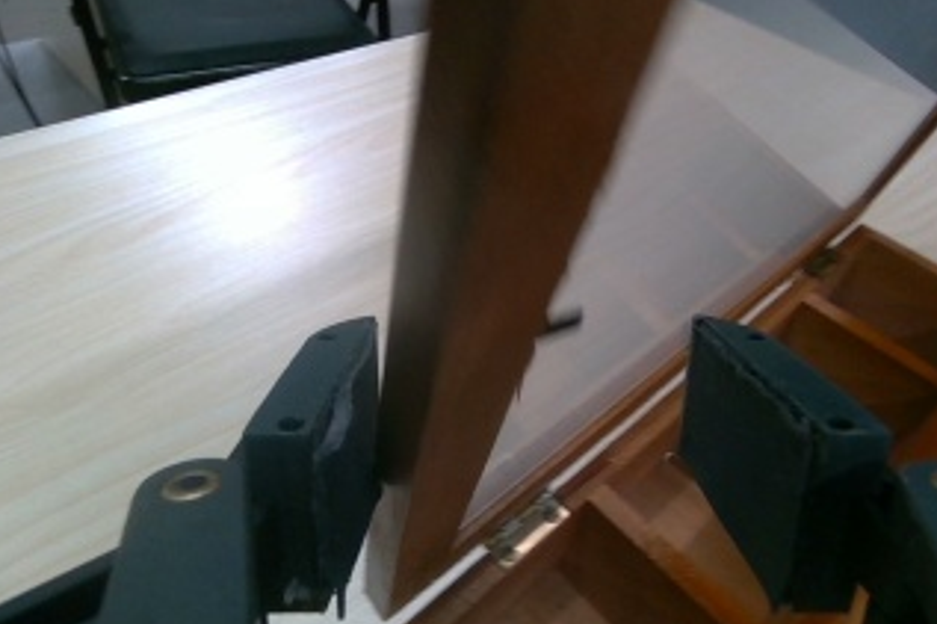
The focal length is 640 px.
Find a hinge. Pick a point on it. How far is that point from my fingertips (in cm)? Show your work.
Where the fingertips would meet: at (524, 368), depth ≈ 11.4 cm
Hinge: at (527, 527), depth ≈ 16.5 cm
Forward = object depth - fingertip depth = 16.5 - 11.4 = 5.1 cm
Right of the fingertips ≈ 0.5 cm
Down from the fingertips ≈ 4.5 cm
Total distance = sqrt(forward^2 + right^2 + down^2) = sqrt(5.1^2 + 0.5^2 + 4.5^2) = 6.8 cm
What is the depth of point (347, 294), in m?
0.291
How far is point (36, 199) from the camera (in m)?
0.313
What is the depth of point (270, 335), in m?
0.269
